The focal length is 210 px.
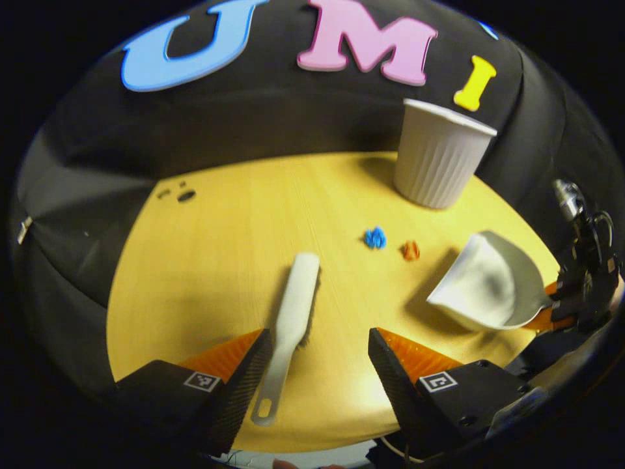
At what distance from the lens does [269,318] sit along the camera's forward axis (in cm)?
26.8

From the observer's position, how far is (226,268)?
1.060 ft

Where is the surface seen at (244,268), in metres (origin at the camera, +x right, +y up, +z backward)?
(-0.112, -0.062, -0.326)

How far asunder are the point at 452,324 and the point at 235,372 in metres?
0.32

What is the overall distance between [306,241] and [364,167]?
342mm

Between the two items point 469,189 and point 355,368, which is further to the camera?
point 469,189

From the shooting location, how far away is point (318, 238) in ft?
1.22

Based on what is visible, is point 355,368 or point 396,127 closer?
point 355,368

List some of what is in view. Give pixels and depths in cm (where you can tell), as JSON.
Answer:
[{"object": "wooden desk", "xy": [212, 260], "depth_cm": 33.3}, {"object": "small white broom", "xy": [290, 319], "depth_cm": 22.3}, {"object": "white ribbed garbage bin", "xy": [440, 156], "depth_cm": 32.0}, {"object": "dustpan", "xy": [486, 283]}]

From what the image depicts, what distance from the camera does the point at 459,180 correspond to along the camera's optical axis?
1.141ft

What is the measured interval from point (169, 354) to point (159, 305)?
99 millimetres

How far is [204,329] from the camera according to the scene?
9.75 inches

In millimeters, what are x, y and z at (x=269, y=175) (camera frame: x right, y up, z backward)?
(-109, 171, -506)

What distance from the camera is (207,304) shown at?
27.7 cm

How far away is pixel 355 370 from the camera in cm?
21.4

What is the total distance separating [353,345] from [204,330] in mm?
216

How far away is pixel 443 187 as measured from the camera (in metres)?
0.38
